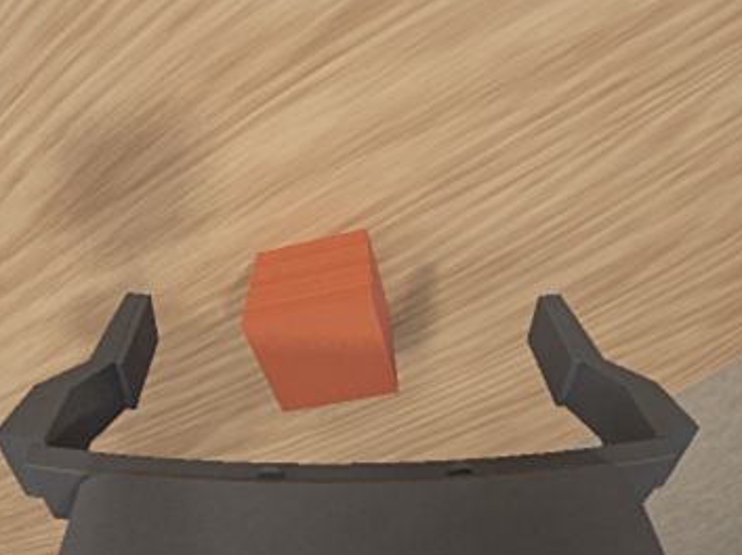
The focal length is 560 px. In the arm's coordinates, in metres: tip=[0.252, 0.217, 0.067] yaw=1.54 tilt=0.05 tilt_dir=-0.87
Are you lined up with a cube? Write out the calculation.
Cube: pixel (320, 322)
Going straight down, the gripper lands at: (345, 196)
Offset right in the image ≈ -0.008 m
Offset up in the image ≈ -0.024 m
Image right, in the arm's axes = (cos(yaw), sin(yaw)) = (cos(1.54), sin(1.54)) = (0.031, 1.000)
Image up, in the arm's axes = (-sin(yaw), cos(yaw)) = (-1.000, 0.031)
Move = offset right · image right + offset up · image up = -0.008 · (0.031, 1.000) + (-0.024) · (-1.000, 0.031) = (0.024, -0.009) m
Goal = tip + move = (0.252, 0.217) + (0.024, -0.009) = (0.276, 0.208) m
Length of the move = √(0.024² + (-0.009)²) = 0.026 m
Lined up (within 0.02 m)? 0.026 ≥ 0.02, so no
